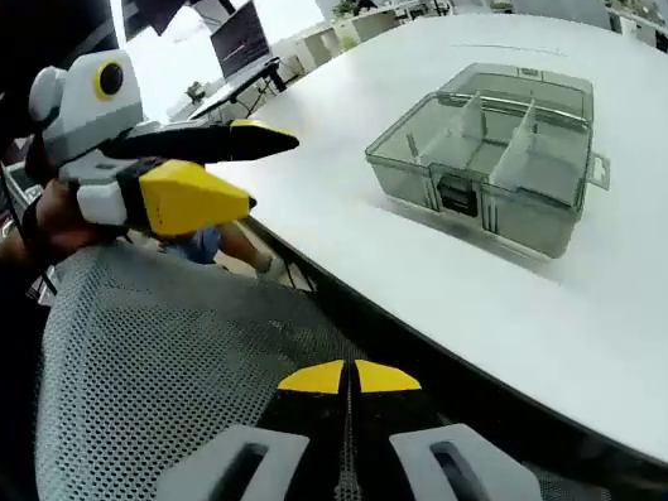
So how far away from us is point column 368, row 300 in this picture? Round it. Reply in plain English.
In this image, the depth of point column 368, row 300 is roughly 18 cm.
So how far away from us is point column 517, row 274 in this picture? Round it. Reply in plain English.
In this image, the depth of point column 517, row 274 is roughly 14 cm.
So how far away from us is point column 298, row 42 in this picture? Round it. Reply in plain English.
In this image, the depth of point column 298, row 42 is roughly 336 cm.
